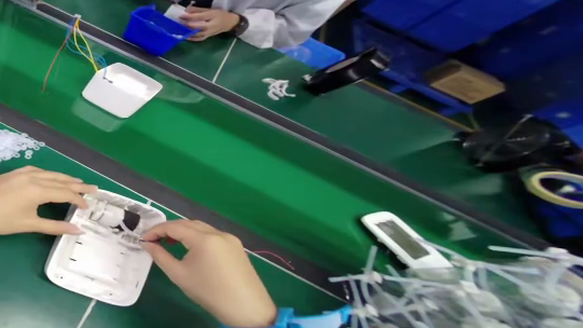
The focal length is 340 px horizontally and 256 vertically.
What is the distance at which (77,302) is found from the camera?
29.0cm

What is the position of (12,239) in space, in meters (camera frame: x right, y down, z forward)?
(-0.217, 0.102, 0.257)

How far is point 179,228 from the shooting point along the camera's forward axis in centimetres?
31.0

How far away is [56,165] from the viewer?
0.354m

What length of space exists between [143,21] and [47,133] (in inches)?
13.94

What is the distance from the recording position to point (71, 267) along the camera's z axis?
0.291 m

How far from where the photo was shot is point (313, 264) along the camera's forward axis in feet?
1.897

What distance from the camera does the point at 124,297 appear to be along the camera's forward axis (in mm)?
311

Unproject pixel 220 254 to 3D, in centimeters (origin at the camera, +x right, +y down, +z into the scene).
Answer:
(-4.1, 9.3, 29.8)

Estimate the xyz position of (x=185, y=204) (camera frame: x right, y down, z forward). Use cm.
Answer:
(-10.4, 7.0, 47.0)

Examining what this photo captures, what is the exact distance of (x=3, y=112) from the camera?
0.330 metres

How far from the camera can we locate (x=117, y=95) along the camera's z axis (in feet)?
1.591

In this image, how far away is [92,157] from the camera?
39.2 cm
